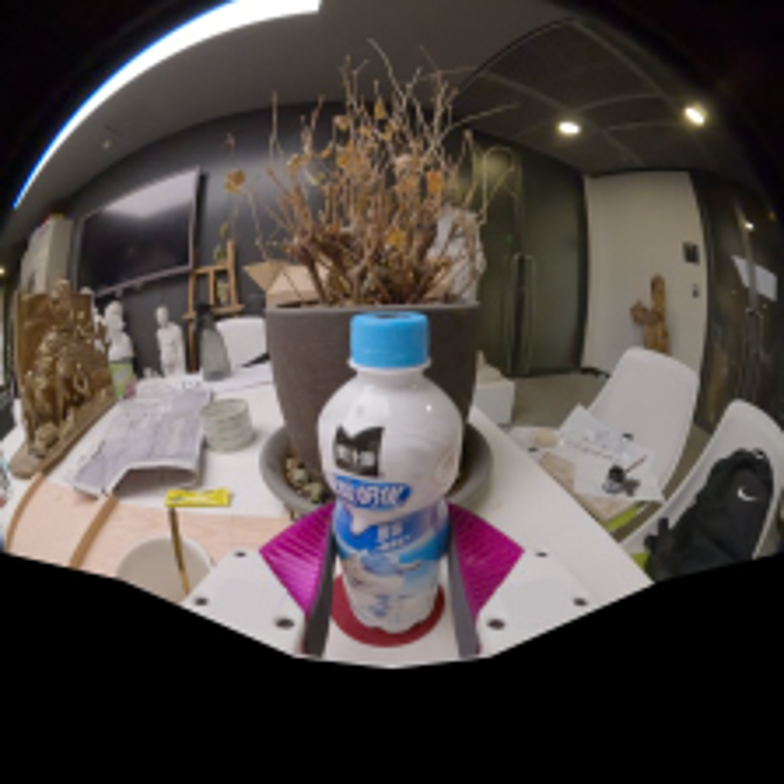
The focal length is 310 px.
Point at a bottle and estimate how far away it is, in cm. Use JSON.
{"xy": [390, 442], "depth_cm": 9.5}
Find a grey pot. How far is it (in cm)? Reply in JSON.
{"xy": [309, 348], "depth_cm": 23.2}
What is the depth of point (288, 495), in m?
0.26
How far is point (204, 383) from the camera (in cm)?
69.8
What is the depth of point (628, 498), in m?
0.60
